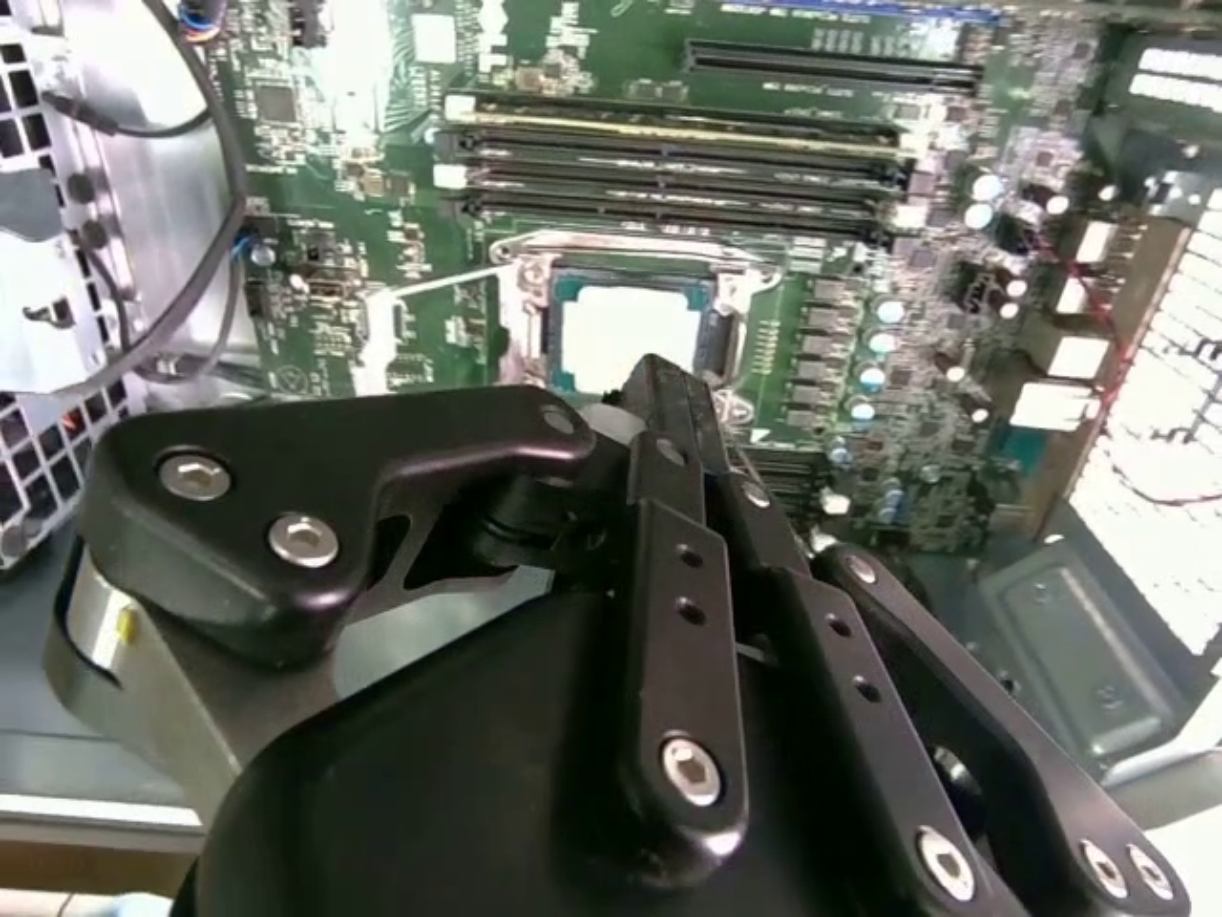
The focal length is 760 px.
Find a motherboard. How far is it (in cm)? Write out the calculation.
Pixel: (850, 209)
Edges: (246, 268), (1124, 278)
Apparent size = sqrt((1124 - 246)^2 + (278 - 268)^2) = 878 px
Real size: about 30.7 cm
Distance = focal length * real size / apparent size = 760 * 30.7 / 878 = 26.6 cm
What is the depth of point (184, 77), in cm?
25.6
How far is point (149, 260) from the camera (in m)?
0.29
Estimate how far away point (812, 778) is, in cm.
7.9
